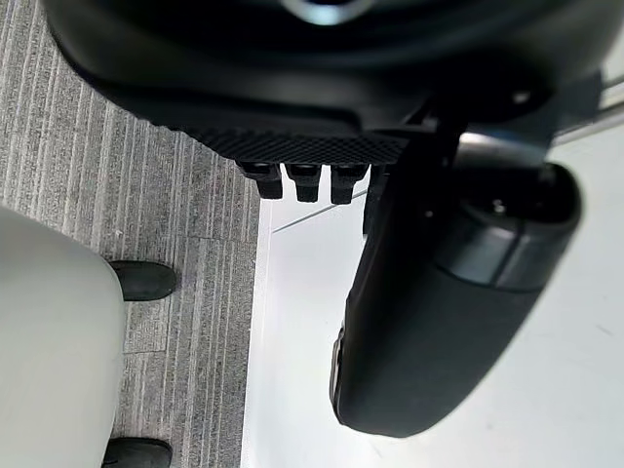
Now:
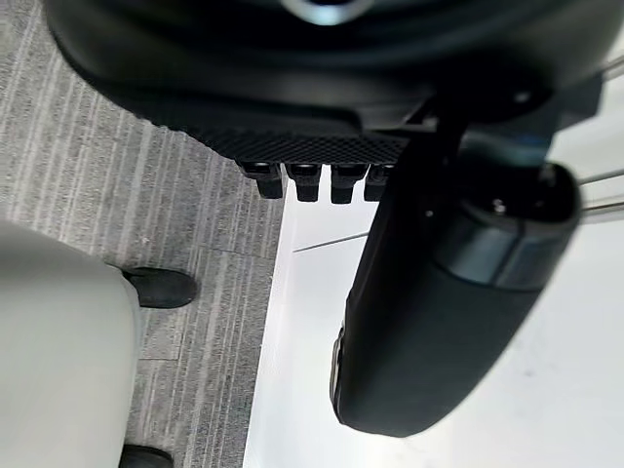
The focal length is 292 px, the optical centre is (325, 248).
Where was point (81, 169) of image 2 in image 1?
[42, 163]
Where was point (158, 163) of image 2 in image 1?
[123, 151]
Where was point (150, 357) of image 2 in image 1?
[137, 350]
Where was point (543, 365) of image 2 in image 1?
hidden
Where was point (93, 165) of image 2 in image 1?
[54, 158]
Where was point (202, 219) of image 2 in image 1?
[175, 207]
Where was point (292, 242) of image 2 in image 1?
[270, 222]
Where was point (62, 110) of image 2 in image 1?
[17, 103]
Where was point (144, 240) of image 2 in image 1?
[117, 232]
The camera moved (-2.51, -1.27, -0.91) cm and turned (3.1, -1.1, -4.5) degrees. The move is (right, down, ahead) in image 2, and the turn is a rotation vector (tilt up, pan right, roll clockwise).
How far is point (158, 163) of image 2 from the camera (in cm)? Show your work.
In image 1: (123, 151)
Lens distortion: small
Without the rotation = (123, 151) rotated by (-3.1, 1.1, 4.5) degrees = (142, 155)
Shift in x = 142 - 158 = -16 px
Pixels from centre = 142 - 325 = -183 px
Depth = (focal length · move right - pixels from centre · move ahead) / shift = (292 · (-2.51) - (-183) · (-0.91)) / (-16) = (-732.92 - 166.53) / (-16) = -899.45 / (-16) = 56.2 cm
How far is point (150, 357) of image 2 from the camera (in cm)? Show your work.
In image 1: (137, 350)
Lens distortion: small
Without the rotation = (137, 350) rotated by (-3.1, 1.1, 4.5) degrees = (133, 352)
Shift in x = 133 - 150 = -17 px
Pixels from centre = 133 - 325 = -192 px
Depth = (focal length · move right - pixels from centre · move ahead) / shift = (292 · (-2.51) - (-192) · (-0.91)) / (-17) = (-732.92 - 174.72) / (-17) = -907.64 / (-17) = 53.4 cm
